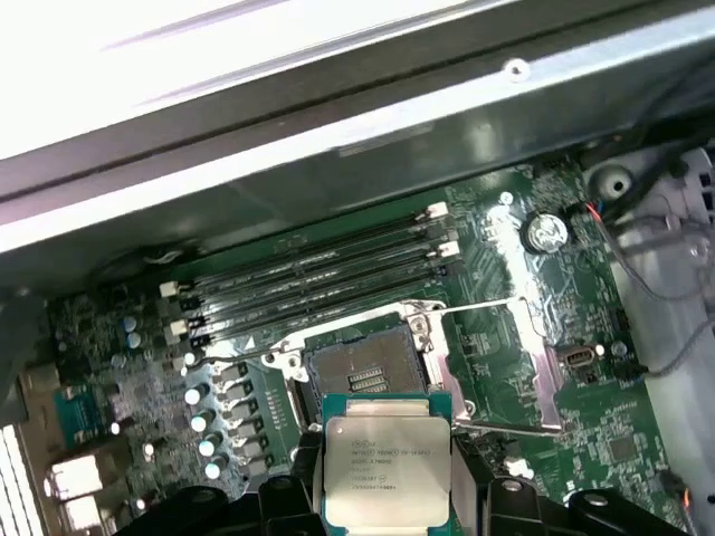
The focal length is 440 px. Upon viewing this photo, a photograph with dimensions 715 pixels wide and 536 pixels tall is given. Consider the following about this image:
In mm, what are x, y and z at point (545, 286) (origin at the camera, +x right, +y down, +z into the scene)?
(102, 7, 237)

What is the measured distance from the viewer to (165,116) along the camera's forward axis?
0.295 feet

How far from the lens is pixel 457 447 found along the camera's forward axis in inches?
5.42

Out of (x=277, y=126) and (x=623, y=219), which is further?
(x=623, y=219)

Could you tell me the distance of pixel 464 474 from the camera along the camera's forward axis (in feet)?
0.42

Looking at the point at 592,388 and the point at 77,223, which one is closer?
the point at 77,223

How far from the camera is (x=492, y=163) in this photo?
8.99 inches

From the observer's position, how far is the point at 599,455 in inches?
9.27

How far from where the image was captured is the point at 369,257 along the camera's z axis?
9.35 inches

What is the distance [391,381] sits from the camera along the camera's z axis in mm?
235

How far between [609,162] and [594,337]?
4.03 inches

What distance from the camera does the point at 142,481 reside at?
241 mm

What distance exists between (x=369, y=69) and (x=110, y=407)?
237 millimetres

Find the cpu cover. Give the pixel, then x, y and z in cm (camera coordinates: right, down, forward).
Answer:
[539,363], at (9.8, 4.8, 23.6)

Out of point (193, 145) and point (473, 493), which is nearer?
point (193, 145)

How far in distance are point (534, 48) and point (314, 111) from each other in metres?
0.05

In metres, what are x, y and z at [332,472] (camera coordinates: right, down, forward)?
(-0.008, 0.068, 0.150)

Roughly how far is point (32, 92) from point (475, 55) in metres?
0.29
